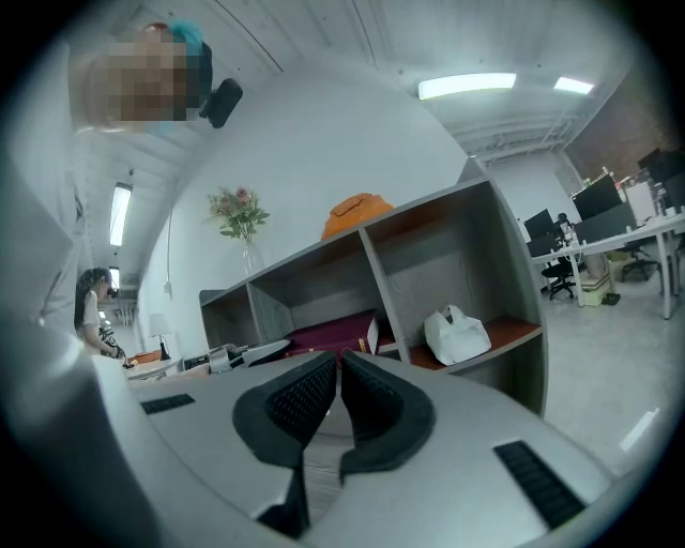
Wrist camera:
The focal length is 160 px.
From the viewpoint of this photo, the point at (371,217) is 28.1 cm away.
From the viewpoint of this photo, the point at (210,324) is 48.9 cm away.
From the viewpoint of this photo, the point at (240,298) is 47.9 cm away.
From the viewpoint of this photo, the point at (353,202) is 34.3 cm away.
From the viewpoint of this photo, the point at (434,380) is 6.2 cm away.
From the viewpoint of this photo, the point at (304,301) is 46.5 cm away.
